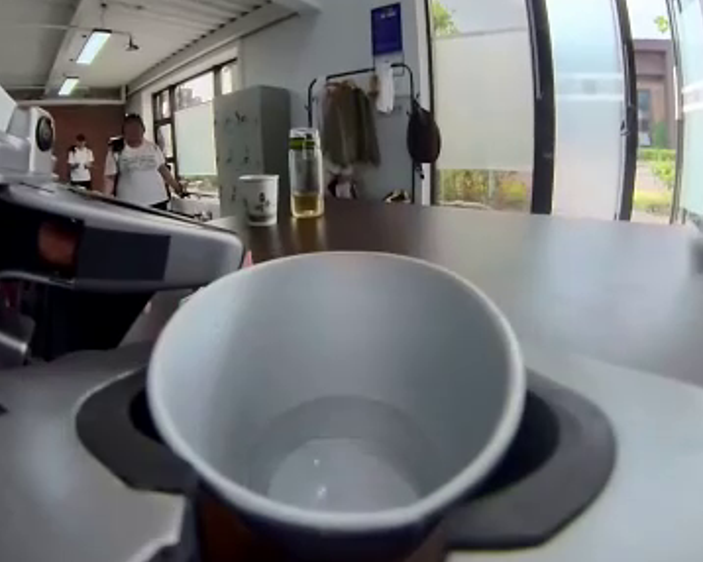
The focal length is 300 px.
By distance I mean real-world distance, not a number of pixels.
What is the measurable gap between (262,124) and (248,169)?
21.34 inches

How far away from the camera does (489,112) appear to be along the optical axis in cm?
208.1

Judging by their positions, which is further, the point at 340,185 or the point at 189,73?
the point at 189,73

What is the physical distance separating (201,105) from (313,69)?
2.804 meters

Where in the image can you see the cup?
(336, 403)

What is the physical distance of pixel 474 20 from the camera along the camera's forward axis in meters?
1.757

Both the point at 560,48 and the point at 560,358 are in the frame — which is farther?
the point at 560,48

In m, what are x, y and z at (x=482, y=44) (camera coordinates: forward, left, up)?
(1.831, -1.156, 1.887)

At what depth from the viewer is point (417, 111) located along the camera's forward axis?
1843mm

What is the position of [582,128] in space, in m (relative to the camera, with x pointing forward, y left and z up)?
(1.765, -1.835, 1.042)

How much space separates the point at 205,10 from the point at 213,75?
140.0 cm

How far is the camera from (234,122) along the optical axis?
9.066ft

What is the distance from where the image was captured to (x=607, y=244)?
0.355 meters

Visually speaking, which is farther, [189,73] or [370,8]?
[189,73]

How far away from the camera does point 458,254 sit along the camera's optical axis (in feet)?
1.206

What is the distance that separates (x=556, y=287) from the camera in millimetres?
271

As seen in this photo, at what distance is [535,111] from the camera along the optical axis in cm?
185.4

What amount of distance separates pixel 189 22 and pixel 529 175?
428.9 centimetres
